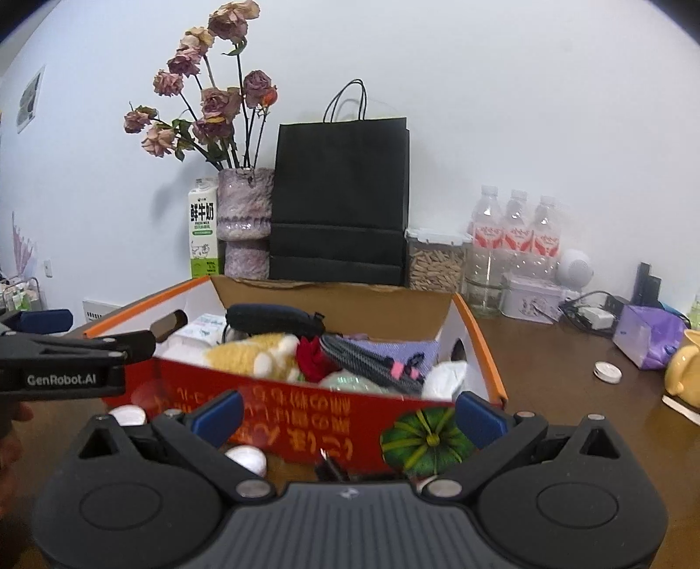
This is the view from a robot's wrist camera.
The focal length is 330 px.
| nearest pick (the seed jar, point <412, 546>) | Point <412, 546>. |
